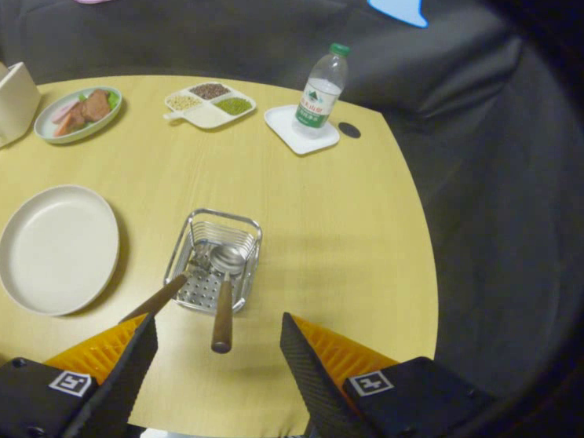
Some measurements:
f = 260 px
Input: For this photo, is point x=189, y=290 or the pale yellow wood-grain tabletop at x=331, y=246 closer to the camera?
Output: Point x=189, y=290
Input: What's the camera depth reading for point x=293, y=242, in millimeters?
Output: 379 mm
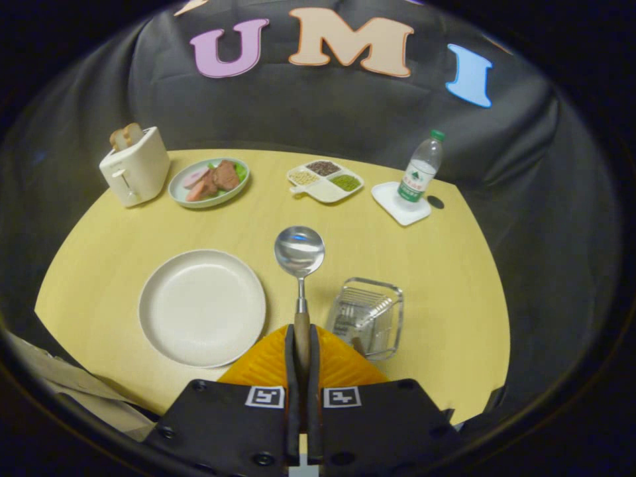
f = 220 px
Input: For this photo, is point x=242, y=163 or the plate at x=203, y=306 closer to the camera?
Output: The plate at x=203, y=306
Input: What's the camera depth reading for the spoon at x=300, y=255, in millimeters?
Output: 194 mm
